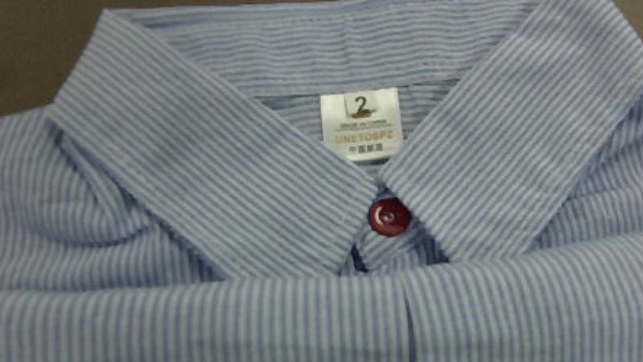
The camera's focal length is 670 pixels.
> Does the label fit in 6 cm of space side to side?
Yes.
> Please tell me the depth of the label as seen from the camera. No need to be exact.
22 cm.
